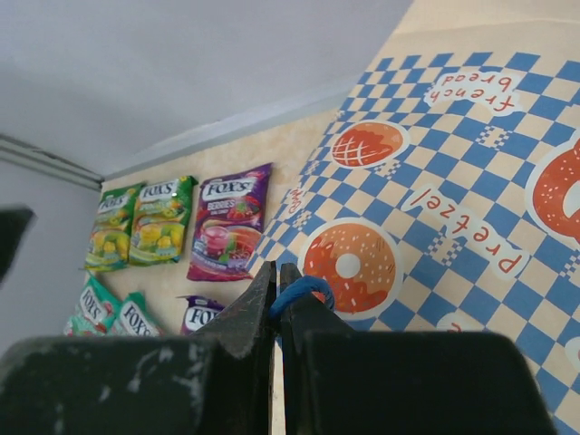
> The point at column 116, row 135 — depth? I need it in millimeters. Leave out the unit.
653
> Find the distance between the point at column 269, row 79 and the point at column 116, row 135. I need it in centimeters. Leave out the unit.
33.6
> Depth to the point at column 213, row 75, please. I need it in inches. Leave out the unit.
19.3
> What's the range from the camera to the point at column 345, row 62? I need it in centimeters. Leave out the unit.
45.4
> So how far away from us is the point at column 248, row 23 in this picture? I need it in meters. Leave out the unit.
0.403
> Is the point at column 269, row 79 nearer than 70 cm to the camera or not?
Yes
